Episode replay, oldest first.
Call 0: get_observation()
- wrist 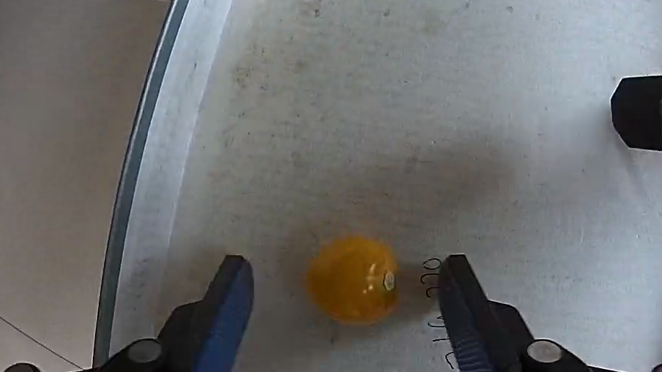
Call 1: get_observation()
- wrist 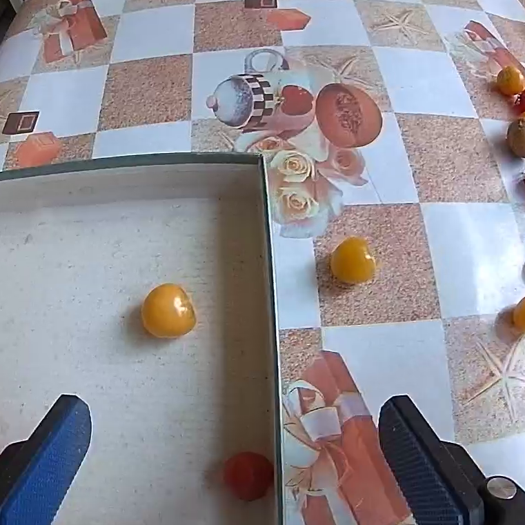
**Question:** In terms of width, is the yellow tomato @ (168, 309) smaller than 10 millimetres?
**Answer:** No.

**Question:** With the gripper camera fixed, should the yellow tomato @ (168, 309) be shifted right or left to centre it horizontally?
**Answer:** right

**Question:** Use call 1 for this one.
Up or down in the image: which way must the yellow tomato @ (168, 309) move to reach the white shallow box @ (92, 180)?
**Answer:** up

